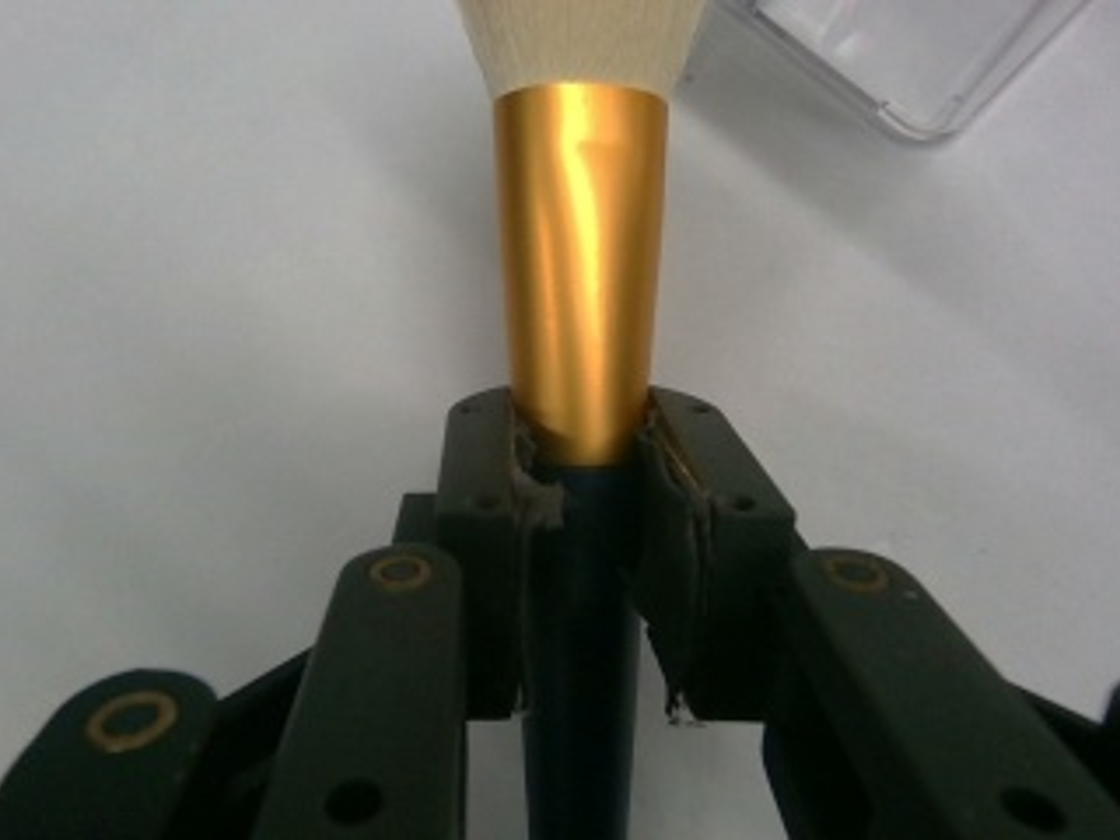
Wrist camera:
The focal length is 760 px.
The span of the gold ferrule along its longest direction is 4.1cm.
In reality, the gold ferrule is 1.7cm wide.
